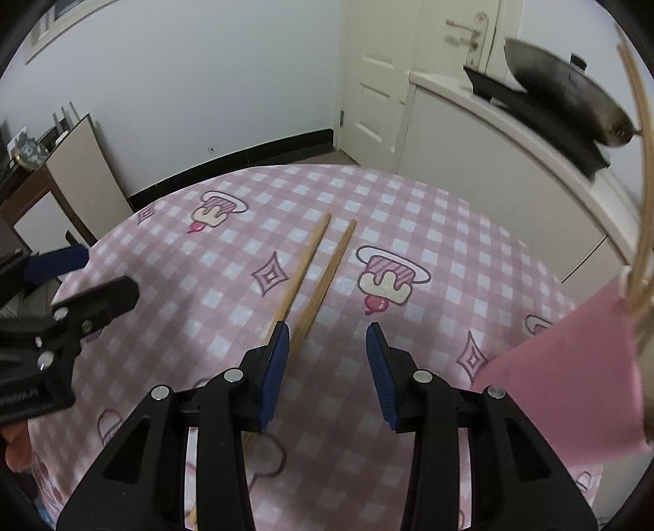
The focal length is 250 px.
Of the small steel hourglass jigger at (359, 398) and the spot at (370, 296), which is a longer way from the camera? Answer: Not in frame
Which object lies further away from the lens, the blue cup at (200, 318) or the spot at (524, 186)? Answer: Not in view
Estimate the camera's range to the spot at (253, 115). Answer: 1206 millimetres
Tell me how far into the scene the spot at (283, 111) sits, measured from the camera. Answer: 1270 millimetres
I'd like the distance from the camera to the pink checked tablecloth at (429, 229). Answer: 193 millimetres
